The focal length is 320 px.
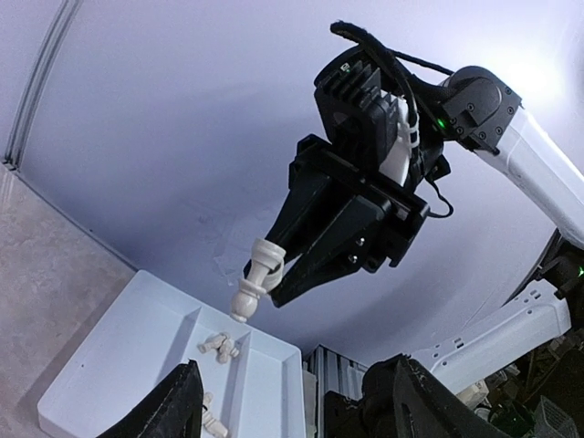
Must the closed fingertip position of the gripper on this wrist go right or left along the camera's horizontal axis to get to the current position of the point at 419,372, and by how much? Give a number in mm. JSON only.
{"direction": "right", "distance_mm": 34}

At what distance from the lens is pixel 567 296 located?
0.864 feet

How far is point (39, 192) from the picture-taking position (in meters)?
0.508

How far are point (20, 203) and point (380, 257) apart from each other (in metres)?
0.541

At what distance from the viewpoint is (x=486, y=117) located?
0.742 feet

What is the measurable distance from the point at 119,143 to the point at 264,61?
10.92 inches

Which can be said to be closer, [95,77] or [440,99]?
[440,99]

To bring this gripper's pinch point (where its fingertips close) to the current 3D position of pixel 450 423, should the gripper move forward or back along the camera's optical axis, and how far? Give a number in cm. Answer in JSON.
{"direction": "back", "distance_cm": 3.9}

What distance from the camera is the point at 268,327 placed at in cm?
56.2

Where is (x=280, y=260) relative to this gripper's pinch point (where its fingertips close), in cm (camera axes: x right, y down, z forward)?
(-0.7, -3.0, 6.5)

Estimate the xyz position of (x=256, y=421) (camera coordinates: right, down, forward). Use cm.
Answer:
(-4.4, 24.3, 33.5)

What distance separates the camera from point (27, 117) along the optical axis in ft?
1.542

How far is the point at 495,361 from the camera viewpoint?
11.34 inches

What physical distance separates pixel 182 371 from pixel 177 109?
0.466 m

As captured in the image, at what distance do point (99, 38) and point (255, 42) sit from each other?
29.0cm

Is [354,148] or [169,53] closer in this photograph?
[354,148]

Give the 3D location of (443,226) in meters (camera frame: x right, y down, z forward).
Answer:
(0.248, 0.012, 0.495)

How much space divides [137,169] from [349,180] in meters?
0.431

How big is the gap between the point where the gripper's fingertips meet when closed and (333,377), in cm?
46.8

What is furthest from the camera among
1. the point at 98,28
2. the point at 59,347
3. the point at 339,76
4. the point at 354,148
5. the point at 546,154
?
the point at 98,28

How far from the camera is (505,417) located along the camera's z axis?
49.8cm

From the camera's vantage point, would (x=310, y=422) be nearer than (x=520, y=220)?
Yes

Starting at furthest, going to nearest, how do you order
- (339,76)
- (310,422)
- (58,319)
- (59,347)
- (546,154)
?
(310,422) → (58,319) → (59,347) → (546,154) → (339,76)

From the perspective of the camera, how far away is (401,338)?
55.9 cm

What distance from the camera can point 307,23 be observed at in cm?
42.2

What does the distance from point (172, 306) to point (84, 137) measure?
346 millimetres

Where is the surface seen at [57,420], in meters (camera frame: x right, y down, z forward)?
(-0.214, 0.183, 0.197)
